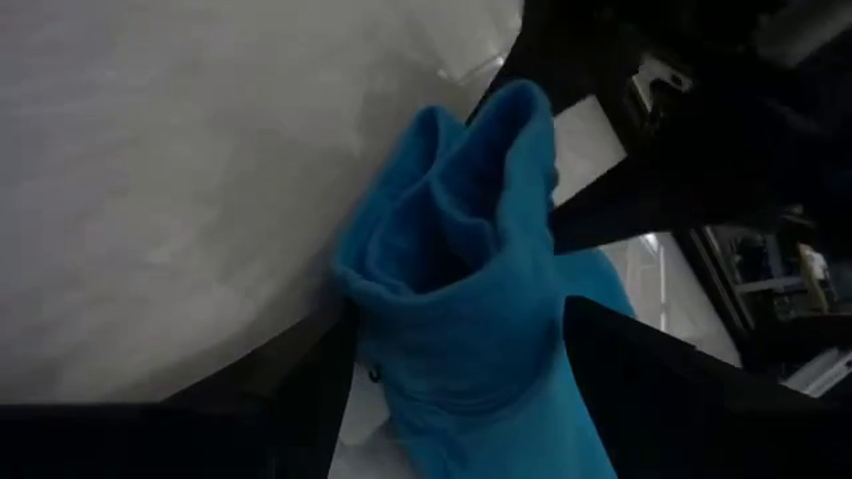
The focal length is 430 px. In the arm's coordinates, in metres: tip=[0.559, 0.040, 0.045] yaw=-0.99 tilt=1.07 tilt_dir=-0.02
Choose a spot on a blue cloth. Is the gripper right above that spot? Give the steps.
Blue cloth: at (453, 266)
Going straight down, the gripper lands at: (469, 319)
Offset right in the picture ≈ 0.008 m, ignoring height (the point only appears left of the landing spot because of the viewpoint)
Offset up in the picture ≈ 0.021 m
Picture right, in the arm's axes = (cos(yaw), sin(yaw)) = (cos(-0.99), sin(-0.99)) = (0.549, -0.836)
Picture up, in the arm's axes = (-sin(yaw), cos(yaw)) = (0.836, 0.549)
Move = offset right * picture right + offset up * picture up = 0.008 * (0.549, -0.836) + 0.021 * (0.836, 0.549) = (0.022, 0.005) m
New position = tip + move = (0.559, 0.040) + (0.022, 0.005) = (0.581, 0.045) m
Distance to move = sqrt(0.022^2 + 0.005^2) = 0.023 m
Lined up (within 0.02 m)? 0.023 >= 0.02, so no
